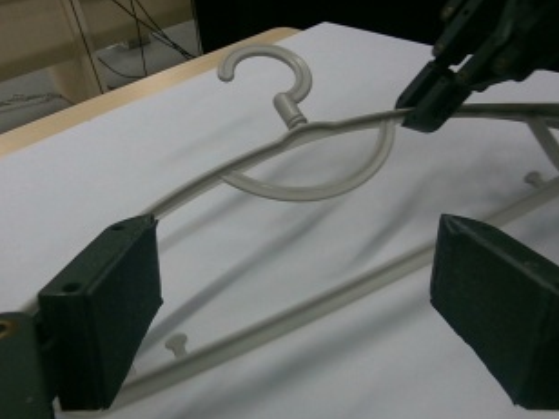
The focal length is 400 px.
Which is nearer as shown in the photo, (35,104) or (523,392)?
(523,392)

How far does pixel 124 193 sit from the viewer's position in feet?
1.03

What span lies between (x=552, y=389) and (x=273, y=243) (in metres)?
0.20

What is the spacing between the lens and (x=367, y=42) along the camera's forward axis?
54.7 cm

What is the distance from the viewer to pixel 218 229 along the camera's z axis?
0.28m

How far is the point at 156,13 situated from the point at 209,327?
160.0 centimetres

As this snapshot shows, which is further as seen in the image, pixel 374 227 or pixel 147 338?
pixel 374 227

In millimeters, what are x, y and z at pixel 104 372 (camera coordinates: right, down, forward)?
(-32, 30, 70)

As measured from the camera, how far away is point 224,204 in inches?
11.80

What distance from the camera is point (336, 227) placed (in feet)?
0.91

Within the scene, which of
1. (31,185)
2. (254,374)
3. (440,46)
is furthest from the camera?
(31,185)

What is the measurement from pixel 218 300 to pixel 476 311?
170 mm

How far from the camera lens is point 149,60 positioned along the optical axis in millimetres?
1886

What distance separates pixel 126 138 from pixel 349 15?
3.024 feet

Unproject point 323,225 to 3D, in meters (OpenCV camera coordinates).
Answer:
(0.031, 0.012, 0.280)

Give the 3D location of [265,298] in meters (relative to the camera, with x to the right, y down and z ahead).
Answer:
(-0.008, 0.053, 0.235)

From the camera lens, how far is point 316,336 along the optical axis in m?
0.21

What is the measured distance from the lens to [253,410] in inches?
7.34

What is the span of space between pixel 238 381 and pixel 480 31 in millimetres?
240

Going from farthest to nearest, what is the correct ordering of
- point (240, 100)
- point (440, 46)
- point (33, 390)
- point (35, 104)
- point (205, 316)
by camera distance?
point (35, 104) > point (240, 100) > point (440, 46) > point (205, 316) > point (33, 390)

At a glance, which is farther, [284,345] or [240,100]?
[240,100]

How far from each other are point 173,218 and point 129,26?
1.46 metres

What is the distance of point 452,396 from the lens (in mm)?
190
